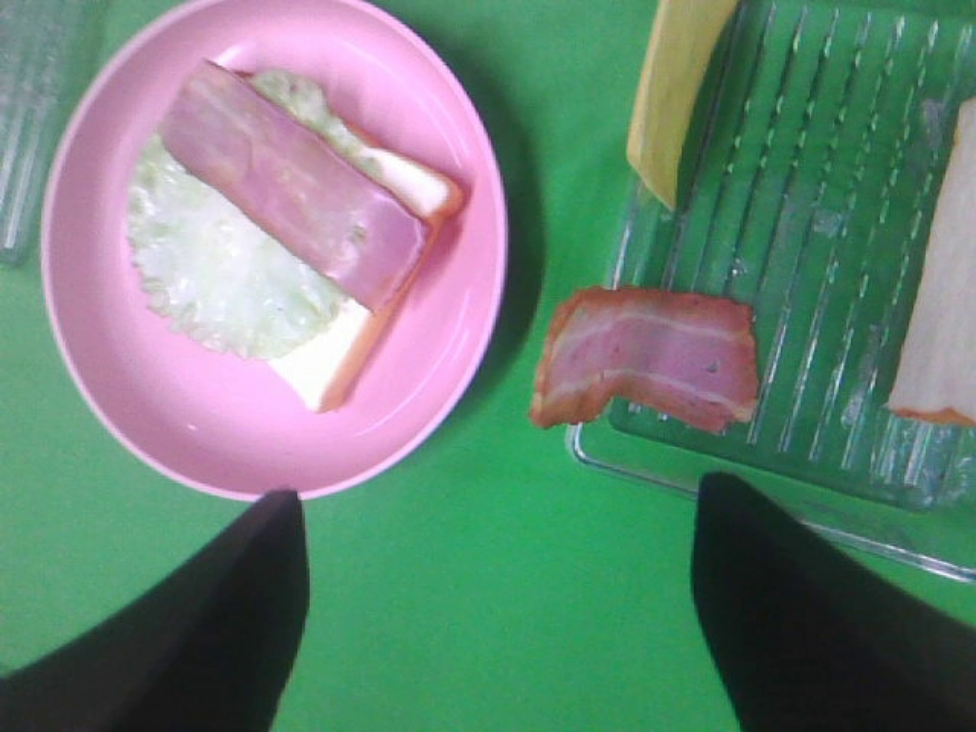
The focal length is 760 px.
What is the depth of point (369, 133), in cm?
32.0
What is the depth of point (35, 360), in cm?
37.8
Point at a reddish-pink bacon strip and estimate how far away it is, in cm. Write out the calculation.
Location: (668, 351)
Edges: (643, 404), (646, 288)
Span in pixels = √((646 − 643)² + (404 − 288)²) = 116 px
Real span ≈ 4.4 cm
Depth = focal length × real span ÷ span in pixels = 760 × 4.4 ÷ 116 = 28.8 cm
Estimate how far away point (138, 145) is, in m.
0.344
